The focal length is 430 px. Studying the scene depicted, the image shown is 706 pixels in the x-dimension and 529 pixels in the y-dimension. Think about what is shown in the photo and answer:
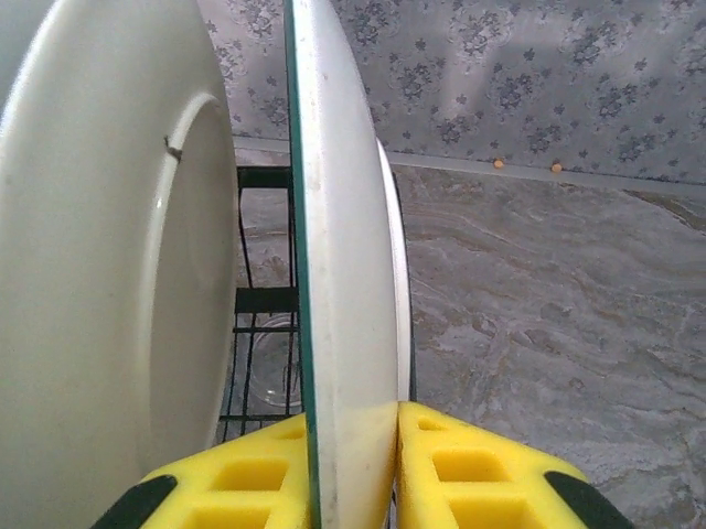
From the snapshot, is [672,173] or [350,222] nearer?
[350,222]

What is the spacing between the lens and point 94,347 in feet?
0.239

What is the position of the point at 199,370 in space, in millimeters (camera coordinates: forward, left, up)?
(155, 56, -38)

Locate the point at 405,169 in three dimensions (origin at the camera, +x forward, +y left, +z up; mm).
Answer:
(567, -67, 126)

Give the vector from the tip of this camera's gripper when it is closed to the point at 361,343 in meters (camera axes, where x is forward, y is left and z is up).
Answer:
(-0.027, 0.000, 0.023)

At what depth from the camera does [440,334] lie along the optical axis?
1.489 ft

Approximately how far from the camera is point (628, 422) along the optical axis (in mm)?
411

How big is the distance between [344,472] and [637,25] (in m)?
0.524

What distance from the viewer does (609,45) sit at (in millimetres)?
437

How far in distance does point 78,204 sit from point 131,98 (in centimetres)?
2.6

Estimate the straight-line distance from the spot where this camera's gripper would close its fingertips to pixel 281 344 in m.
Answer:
0.364

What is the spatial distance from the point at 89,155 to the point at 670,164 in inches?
26.77

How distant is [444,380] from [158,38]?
0.398m

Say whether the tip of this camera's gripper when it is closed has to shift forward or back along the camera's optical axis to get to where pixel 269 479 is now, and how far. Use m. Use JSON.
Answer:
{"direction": "back", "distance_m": 0.021}

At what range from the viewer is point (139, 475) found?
0.090 m

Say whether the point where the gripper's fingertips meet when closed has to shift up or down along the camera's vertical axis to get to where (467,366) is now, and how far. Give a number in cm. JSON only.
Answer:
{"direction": "down", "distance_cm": 6.8}

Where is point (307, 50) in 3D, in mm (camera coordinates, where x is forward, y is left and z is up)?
(62, 7, 31)

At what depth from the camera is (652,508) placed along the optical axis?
14.81 inches

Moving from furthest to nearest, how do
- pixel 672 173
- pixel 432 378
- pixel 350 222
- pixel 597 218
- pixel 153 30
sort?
pixel 672 173 > pixel 597 218 > pixel 432 378 > pixel 153 30 > pixel 350 222

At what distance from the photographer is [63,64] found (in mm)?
65

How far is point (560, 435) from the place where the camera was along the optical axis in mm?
405

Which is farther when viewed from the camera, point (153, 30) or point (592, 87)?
point (592, 87)

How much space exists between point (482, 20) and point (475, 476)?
47.0cm

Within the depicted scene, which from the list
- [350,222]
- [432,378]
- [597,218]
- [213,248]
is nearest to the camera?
[350,222]

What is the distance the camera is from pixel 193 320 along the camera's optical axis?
5.62 inches

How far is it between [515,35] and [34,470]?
509 mm

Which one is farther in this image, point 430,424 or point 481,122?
point 481,122
